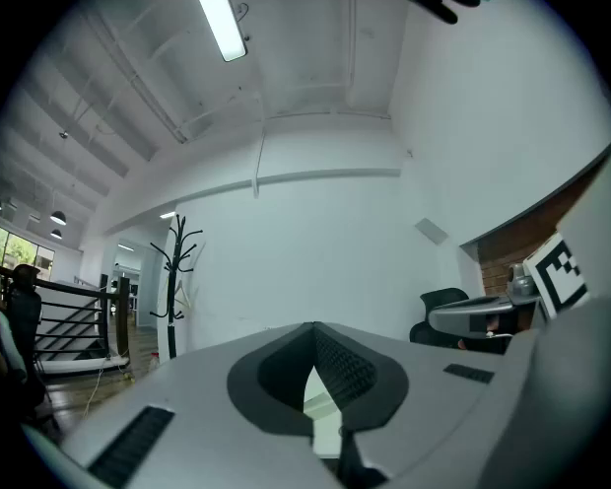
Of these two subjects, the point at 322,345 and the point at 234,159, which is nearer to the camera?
the point at 322,345

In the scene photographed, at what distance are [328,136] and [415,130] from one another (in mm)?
806

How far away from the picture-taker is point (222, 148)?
1.499 metres

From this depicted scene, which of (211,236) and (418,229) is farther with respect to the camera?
(211,236)

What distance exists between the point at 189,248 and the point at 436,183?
1.998m

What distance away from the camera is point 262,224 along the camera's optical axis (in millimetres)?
1117

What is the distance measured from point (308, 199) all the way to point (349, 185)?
1.139 ft

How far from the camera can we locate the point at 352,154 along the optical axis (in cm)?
116.0

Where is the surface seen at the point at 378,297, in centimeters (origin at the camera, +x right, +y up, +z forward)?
(45.5, -32.8, 83.6)

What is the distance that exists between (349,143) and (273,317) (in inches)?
61.99

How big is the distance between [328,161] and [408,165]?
692 mm

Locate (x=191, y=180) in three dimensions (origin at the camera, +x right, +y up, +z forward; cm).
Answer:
(-129.4, 72.6, 139.9)

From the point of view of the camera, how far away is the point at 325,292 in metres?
0.896

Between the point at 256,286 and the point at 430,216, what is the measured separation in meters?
1.314

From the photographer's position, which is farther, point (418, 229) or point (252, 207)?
point (252, 207)

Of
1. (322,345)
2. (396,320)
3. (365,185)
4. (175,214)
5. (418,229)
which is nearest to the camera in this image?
(322,345)

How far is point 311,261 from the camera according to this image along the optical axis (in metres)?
0.971

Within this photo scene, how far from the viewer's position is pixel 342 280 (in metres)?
0.905

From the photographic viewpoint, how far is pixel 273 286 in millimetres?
953

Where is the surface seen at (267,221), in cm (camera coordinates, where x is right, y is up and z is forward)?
(-29.1, 17.8, 112.0)

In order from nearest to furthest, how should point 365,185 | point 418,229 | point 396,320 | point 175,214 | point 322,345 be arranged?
point 322,345, point 396,320, point 418,229, point 365,185, point 175,214

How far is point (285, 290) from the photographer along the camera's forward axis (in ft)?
3.063

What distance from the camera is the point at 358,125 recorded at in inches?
50.67
